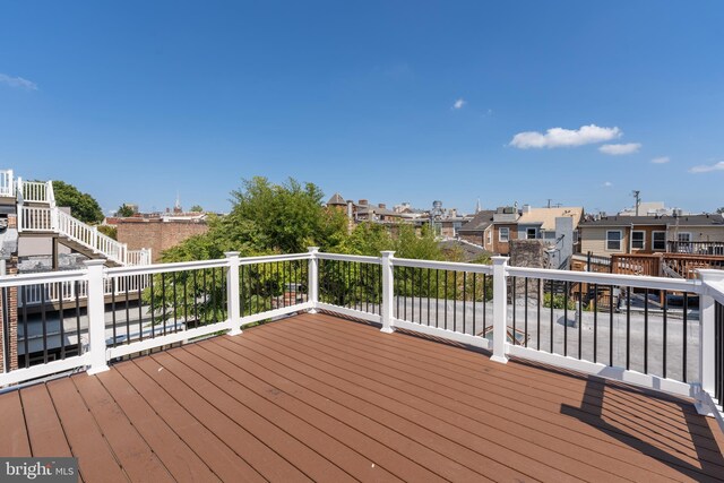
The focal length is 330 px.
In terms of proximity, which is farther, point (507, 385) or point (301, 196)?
point (301, 196)

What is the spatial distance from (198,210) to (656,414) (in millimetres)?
47260

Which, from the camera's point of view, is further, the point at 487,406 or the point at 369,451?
the point at 487,406

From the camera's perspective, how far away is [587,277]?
2789mm

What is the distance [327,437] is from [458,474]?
784mm

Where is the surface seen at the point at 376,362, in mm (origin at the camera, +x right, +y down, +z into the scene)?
(139, 1186, 3217)

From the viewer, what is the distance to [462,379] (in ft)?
9.30

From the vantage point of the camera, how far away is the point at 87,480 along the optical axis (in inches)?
64.8

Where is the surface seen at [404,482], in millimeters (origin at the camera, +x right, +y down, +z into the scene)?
(209, 1189, 1620)

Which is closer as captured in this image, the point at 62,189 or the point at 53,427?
the point at 53,427

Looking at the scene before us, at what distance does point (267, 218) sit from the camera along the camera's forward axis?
886cm

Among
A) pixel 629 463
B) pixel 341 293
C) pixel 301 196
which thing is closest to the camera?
pixel 629 463

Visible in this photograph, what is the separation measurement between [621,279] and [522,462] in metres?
1.65

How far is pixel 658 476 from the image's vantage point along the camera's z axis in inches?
65.0

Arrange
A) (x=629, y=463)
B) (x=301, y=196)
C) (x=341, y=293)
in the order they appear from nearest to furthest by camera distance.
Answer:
(x=629, y=463) < (x=341, y=293) < (x=301, y=196)

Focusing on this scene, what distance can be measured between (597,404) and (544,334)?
2929 millimetres

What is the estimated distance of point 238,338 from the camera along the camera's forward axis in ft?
12.9

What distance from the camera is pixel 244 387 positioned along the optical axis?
271cm

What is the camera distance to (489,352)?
11.3 feet

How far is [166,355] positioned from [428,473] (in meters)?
2.91

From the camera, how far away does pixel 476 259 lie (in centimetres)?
1914

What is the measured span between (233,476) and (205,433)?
0.51 meters

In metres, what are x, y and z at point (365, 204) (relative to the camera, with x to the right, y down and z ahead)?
(0.60, -5.67, 49.91)
